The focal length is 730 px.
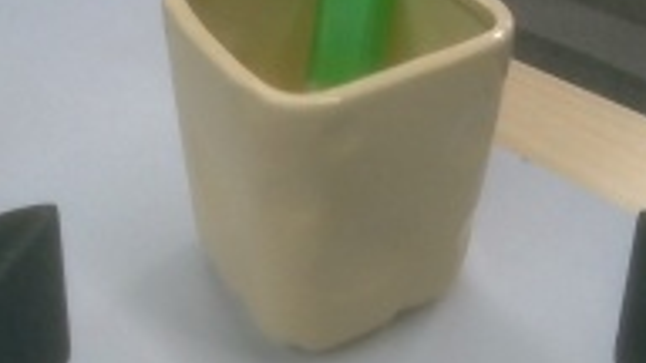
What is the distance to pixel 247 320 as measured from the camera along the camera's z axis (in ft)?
0.90

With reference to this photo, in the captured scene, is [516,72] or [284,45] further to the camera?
[516,72]

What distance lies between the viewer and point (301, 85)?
0.27 meters

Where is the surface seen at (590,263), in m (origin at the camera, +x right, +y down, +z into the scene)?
(0.107, 0.033, 0.300)

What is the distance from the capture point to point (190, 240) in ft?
0.99

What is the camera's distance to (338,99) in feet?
0.60

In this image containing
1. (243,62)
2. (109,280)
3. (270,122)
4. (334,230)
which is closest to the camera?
(270,122)

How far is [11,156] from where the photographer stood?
1.102 ft

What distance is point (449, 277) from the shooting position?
26.8 centimetres

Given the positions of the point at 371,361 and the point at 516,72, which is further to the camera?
the point at 516,72

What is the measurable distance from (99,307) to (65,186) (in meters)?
0.07

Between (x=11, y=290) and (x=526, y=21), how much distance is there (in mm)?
1800

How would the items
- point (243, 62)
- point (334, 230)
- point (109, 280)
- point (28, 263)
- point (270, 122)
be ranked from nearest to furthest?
1. point (28, 263)
2. point (270, 122)
3. point (334, 230)
4. point (243, 62)
5. point (109, 280)

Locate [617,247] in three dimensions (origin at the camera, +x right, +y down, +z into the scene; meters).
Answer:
(0.120, 0.027, 0.307)

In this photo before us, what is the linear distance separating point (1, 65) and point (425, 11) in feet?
0.84

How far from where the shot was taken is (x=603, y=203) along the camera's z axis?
0.33m

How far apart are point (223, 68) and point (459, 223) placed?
0.332ft

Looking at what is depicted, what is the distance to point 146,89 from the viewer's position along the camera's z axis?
1.237 feet

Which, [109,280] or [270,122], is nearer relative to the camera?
[270,122]

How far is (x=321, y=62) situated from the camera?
10.40 inches

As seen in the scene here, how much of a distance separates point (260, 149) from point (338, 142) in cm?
2.1

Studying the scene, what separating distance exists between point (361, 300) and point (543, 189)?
0.12m

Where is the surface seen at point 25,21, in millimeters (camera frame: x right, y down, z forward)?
(-176, -94, 421)
